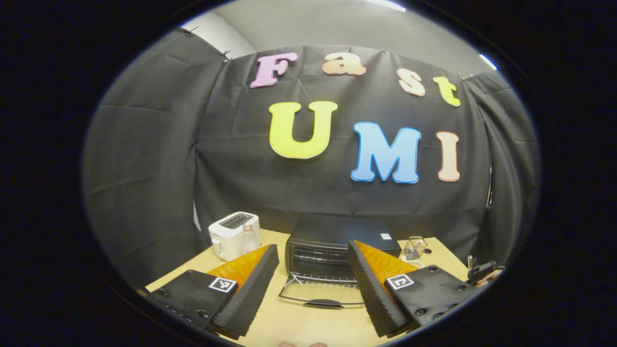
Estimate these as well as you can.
Depth reading at the white toaster near (234, 233)?
Options: 1866 mm | 491 mm | 957 mm | 252 mm
491 mm

Quick one: depth of the spot at pixel (326, 217)?
Options: 431 mm | 287 mm | 647 mm
647 mm

Depth of the spot at pixel (359, 167) from the viewer?
Options: 717 mm | 1263 mm
717 mm

For the spot at pixel (243, 172) and the spot at pixel (201, 260), which is farther from the camera?
Options: the spot at pixel (243, 172) | the spot at pixel (201, 260)
the spot at pixel (243, 172)

what depth is the spot at pixel (324, 255) at
Options: 349 mm | 494 mm
494 mm

Depth reading at the spot at pixel (368, 85)?
Options: 945 mm | 654 mm
654 mm

